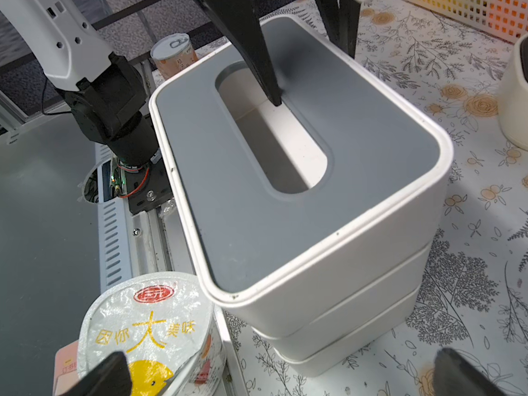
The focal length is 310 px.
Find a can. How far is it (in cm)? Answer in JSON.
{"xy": [174, 54], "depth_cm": 54.0}
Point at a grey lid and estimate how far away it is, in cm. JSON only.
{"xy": [257, 224], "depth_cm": 13.6}
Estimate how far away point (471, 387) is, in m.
0.07
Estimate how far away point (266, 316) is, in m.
0.14
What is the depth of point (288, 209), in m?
0.14
